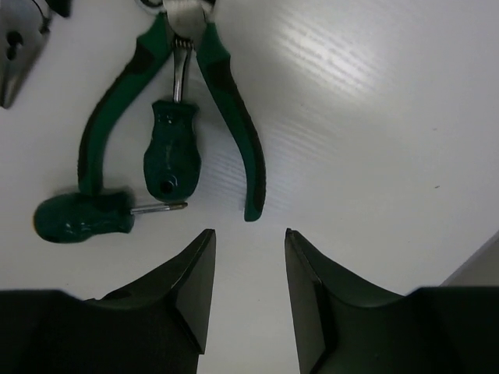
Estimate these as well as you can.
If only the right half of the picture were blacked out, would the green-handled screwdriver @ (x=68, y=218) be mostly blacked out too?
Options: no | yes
no
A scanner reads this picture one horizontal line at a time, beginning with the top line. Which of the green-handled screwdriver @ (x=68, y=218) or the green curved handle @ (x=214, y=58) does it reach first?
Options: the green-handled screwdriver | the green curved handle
the green curved handle
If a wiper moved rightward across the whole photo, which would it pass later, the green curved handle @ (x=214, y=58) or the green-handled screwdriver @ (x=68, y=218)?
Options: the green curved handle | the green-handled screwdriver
the green curved handle
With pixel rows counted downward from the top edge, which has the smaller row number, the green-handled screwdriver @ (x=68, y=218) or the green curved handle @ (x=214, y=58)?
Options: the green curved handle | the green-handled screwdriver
the green curved handle
